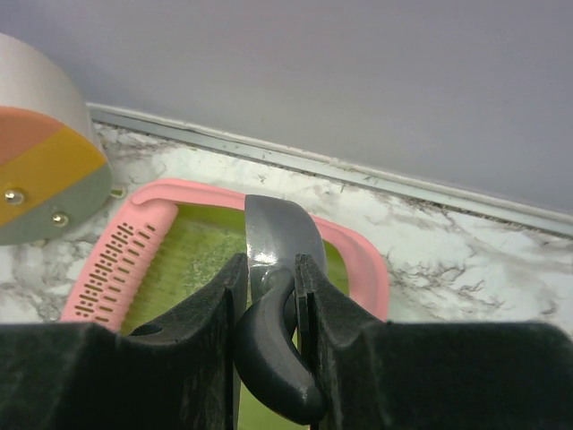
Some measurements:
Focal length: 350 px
Input: Camera distance of point (311, 278)? No need to be exact. Reply in plain English.
Output: Approximately 11 cm.
Input: What distance is there between point (518, 116) and point (209, 270)? No need to be exact. Reply in plain English.
Output: 41 cm
Input: Say how far point (151, 131) is from point (312, 328). No need to be exact. Reply in plain English.
Output: I get 63 cm.
Input: From the camera, how far is point (518, 116)? No need to be exact. Reply in plain English.
Output: I'd say 34 cm.
Input: What distance separates point (151, 131) from the camera? No need to be exact. Reply in plain English.
Output: It's about 63 cm away.
Input: Camera-to-point (209, 270) range? No need to be exact. Reply in plain English.
Output: It's about 50 cm away.
Input: Depth reading at point (346, 33)? No need to be exact. Reply in plain English.
Output: I'd estimate 33 cm.
